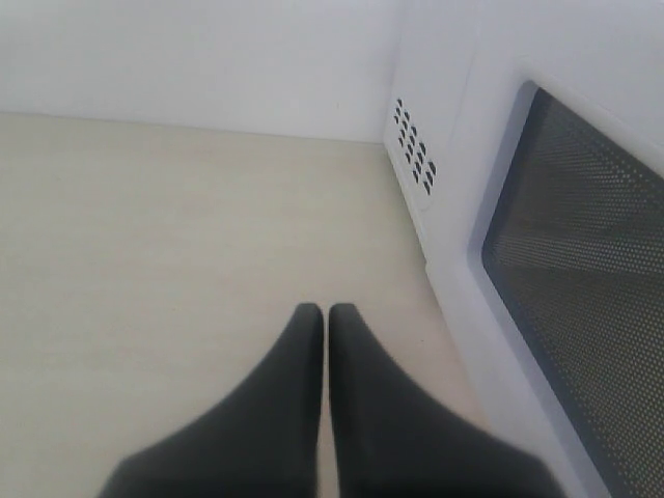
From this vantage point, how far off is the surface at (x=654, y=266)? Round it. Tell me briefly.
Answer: The camera sees the surface at (x=654, y=266) at a depth of 21 centimetres.
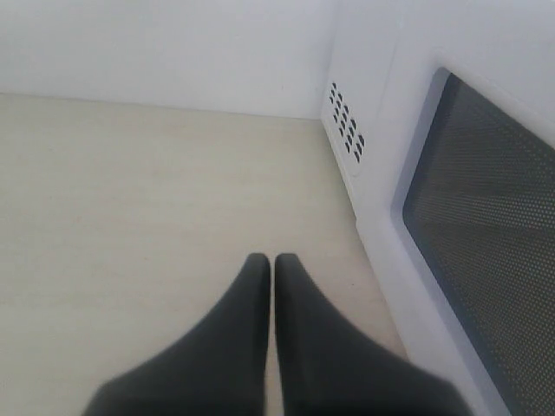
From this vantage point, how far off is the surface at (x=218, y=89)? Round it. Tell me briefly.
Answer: The camera sees the surface at (x=218, y=89) at a depth of 65 centimetres.
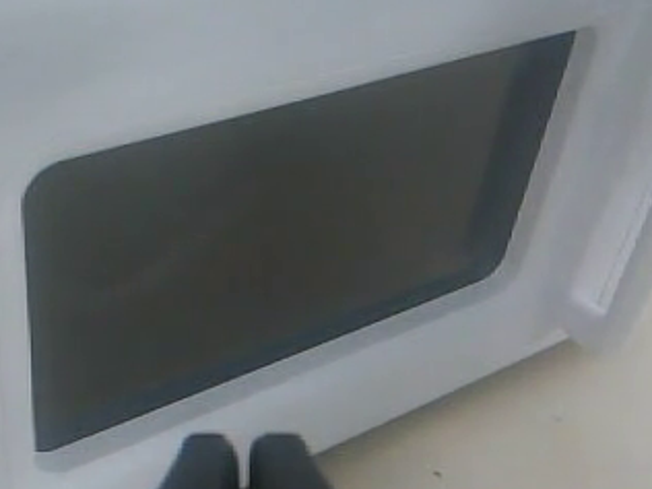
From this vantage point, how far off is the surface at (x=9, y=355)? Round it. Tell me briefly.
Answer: The camera sees the surface at (x=9, y=355) at a depth of 30 centimetres.
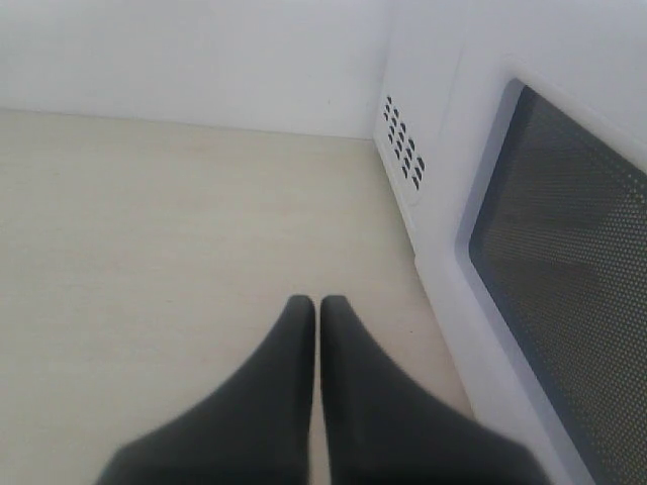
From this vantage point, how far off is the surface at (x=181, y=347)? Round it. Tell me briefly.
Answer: The camera sees the surface at (x=181, y=347) at a depth of 35 centimetres.
